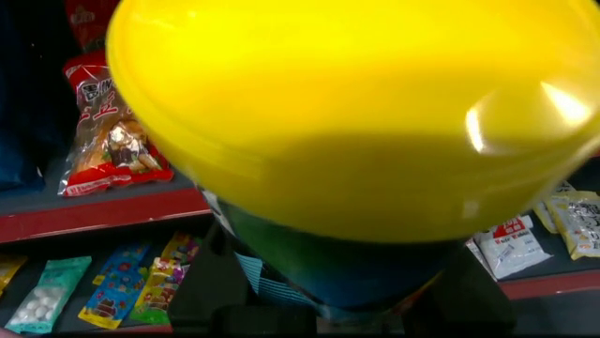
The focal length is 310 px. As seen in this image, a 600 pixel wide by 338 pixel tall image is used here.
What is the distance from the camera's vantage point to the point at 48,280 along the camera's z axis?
89.5cm

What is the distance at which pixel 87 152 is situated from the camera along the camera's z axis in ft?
1.544

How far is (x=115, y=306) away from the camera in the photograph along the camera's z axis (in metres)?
0.766

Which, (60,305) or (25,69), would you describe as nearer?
(25,69)

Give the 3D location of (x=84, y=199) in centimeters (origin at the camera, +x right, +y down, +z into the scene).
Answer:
(-33.9, 3.6, 46.7)

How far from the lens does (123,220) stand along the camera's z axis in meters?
0.452

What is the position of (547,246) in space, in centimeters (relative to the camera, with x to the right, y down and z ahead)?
(58.2, 16.6, 72.0)

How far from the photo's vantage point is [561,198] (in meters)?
0.789

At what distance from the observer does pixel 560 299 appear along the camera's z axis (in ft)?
3.310

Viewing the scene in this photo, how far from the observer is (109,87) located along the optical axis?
19.63 inches

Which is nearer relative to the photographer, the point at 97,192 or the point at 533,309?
the point at 97,192

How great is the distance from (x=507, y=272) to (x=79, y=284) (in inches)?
44.35

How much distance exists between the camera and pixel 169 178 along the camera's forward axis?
1.464 feet

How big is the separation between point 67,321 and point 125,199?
617 millimetres

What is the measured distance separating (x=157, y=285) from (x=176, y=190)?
0.478 metres

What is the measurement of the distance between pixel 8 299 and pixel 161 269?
554 mm

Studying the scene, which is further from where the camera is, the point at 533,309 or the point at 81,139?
the point at 533,309

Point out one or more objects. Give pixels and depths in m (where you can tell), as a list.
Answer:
- red snack bag (107, 131): 0.467 m
- yellow-lidded can (356, 112)
